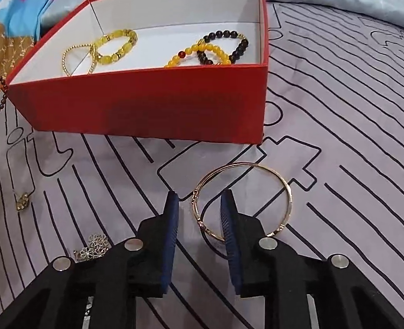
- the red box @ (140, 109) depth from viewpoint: 15 centimeters
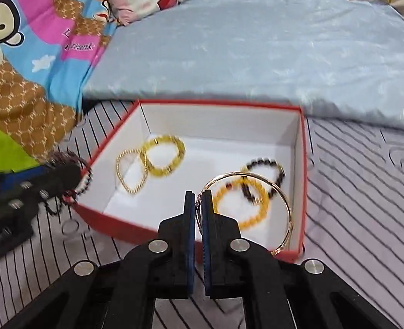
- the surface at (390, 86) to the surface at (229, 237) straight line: 45 centimeters
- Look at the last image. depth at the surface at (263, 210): 25 centimeters
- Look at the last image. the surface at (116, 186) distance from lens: 31 centimeters
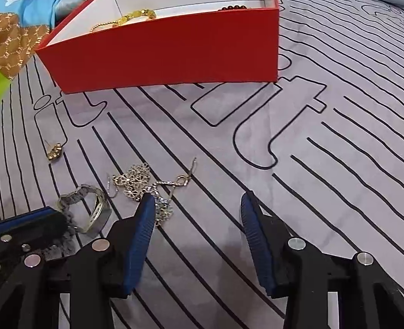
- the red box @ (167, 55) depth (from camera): 17 centimeters
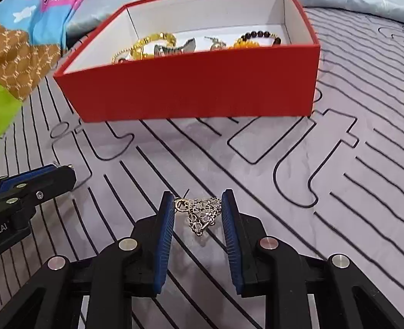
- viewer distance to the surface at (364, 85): 19 centimeters
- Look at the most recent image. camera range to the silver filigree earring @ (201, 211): 15 centimeters
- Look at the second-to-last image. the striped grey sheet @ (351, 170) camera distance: 13 centimeters
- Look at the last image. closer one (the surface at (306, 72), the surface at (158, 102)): The surface at (306, 72)
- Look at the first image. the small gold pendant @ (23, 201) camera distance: 16 centimeters
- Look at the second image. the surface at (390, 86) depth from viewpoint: 32 centimeters
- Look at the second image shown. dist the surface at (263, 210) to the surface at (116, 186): 19 centimeters
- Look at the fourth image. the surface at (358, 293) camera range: 5 centimeters
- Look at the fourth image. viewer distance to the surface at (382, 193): 13 centimeters
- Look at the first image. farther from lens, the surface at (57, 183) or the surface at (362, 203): The surface at (57, 183)
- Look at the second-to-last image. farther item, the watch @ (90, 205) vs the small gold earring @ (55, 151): The small gold earring
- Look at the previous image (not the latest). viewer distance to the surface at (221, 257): 13 centimeters
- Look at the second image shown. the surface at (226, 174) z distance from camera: 29 centimeters
